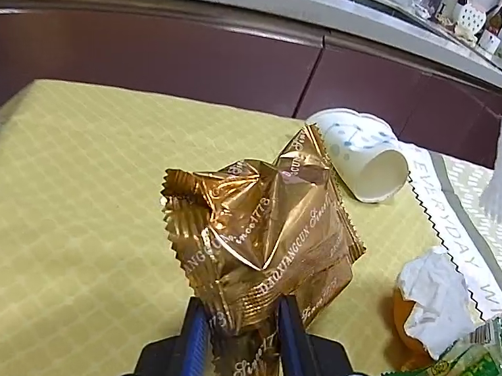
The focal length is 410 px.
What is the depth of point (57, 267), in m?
0.19
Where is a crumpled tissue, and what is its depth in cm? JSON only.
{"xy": [434, 302], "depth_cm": 20.3}
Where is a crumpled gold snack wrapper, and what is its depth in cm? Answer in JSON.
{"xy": [263, 236], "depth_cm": 12.0}
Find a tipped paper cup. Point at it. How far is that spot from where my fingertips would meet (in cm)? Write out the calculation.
Where the fingertips would meet: pixel (241, 312), depth ≈ 13.1 cm
Tipped paper cup: pixel (358, 164), depth ≈ 31.1 cm
Forward = object depth − fingertip depth = 31.1 − 13.1 = 18.0 cm
Right of the fingertips ≈ 9.2 cm
Down from the fingertips ≈ -6.9 cm
Total distance = √(forward² + right² + down²) = √(18.0² + 9.2² + (-6.9)²) = 21.4 cm
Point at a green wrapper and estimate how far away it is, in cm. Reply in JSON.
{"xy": [467, 374], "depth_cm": 16.7}
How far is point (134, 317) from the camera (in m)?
0.18
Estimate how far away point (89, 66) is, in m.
0.51
